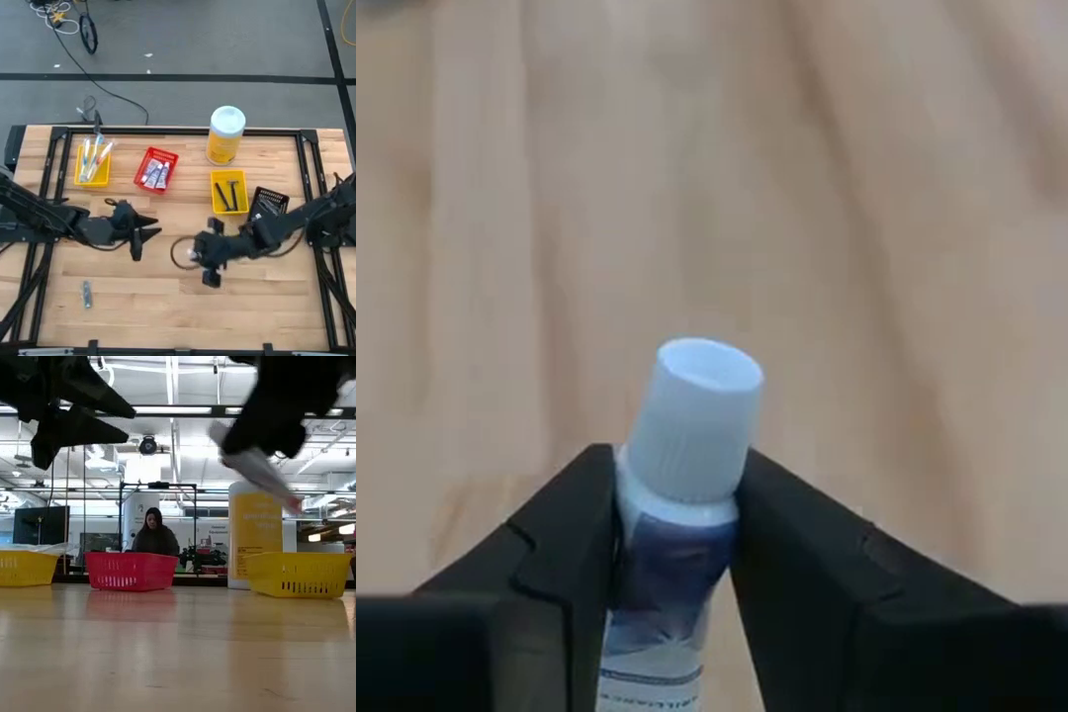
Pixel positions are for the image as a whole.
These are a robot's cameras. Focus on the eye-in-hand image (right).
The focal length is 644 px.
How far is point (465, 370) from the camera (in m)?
0.253
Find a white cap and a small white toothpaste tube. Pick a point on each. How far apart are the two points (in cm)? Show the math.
White cap: pixel (704, 406), depth ~ 8.4 cm
Small white toothpaste tube: pixel (675, 544), depth ~ 8.6 cm
Offset in the image plane ~ 1.9 cm
Depth offset = 8.6 - 8.4 = 0.2 cm
Total distance = sqrt(offset in the image plane**2 + depth offset**2) = sqrt(1.9**2 + 0.2**2) = 1.9 cm
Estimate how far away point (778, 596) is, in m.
0.078
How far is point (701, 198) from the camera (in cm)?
27.2
